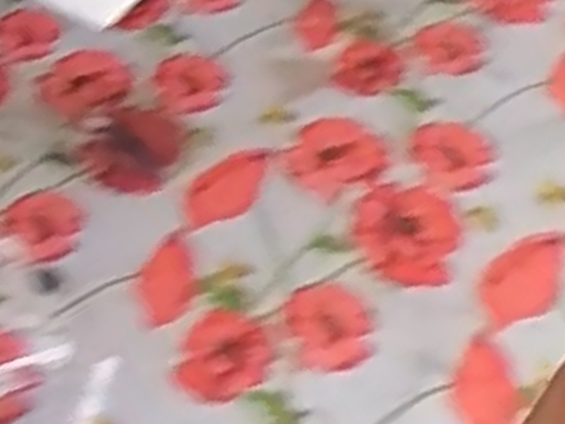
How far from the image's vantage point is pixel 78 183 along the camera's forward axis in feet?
1.478

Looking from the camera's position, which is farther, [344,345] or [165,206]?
[165,206]

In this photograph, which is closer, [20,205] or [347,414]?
[347,414]

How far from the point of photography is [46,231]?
0.435 m

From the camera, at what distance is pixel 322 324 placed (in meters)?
0.408

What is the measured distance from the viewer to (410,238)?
43.3 cm

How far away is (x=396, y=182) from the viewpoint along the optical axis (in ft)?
1.489

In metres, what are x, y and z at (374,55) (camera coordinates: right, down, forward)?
(0.045, -0.077, 0.503)

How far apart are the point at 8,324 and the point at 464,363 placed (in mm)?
177

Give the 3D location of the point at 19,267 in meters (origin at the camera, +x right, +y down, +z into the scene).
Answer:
(-0.108, 0.023, 0.423)

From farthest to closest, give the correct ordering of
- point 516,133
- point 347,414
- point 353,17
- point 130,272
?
point 353,17, point 516,133, point 130,272, point 347,414

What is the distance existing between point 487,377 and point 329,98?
0.518 ft

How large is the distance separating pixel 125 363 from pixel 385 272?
0.360 feet

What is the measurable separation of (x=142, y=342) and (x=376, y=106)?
161 millimetres

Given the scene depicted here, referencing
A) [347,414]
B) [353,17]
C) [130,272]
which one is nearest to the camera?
[347,414]

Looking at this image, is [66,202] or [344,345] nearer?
[344,345]

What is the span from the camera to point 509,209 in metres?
0.442

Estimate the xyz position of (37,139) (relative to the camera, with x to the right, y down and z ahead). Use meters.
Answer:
(-0.112, -0.033, 0.468)

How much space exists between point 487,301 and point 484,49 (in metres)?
0.147

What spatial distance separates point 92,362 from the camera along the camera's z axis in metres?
0.395

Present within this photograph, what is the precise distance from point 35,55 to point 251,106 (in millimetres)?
113

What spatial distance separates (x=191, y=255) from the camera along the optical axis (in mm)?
429

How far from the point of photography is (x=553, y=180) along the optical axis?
17.73 inches
